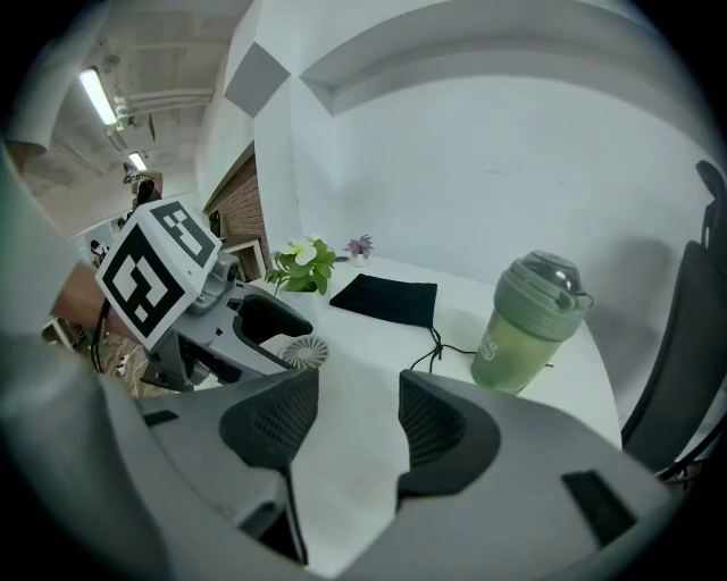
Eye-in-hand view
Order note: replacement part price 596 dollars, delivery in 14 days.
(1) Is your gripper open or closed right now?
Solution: Open
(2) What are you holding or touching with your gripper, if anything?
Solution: You aren't holding anything between your gripper's jaws.
(3) Report the depth value at the spot at column 451, row 309. Answer in a sentence.
Solution: The range from the camera to the spot at column 451, row 309 is 0.306 meters.
(4) Which one is closer to the lens, the spot at column 408, row 395 or the spot at column 374, row 299, in this image? Answer in a sentence.
Solution: In the depth comparison of the spot at column 408, row 395 and the spot at column 374, row 299, the closer one is the spot at column 408, row 395.
(5) Can you tell how far the spot at column 303, row 353 is from the camera? Answer in a sentence.
Solution: The range from the camera to the spot at column 303, row 353 is 0.176 meters.
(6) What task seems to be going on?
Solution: You seem to be working with another gripper to handle items on a white table, though the exact task isn't clear.
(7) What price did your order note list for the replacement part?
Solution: 596 dollars
